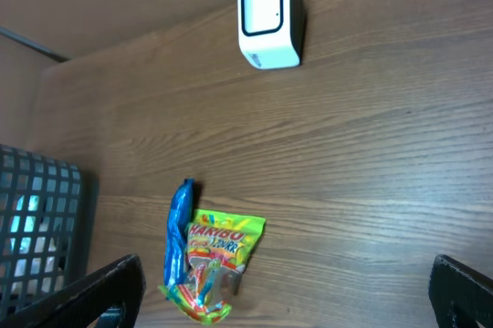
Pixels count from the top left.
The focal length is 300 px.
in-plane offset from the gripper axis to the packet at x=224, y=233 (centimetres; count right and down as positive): [-9.2, 20.7]
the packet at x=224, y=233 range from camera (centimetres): 43.8
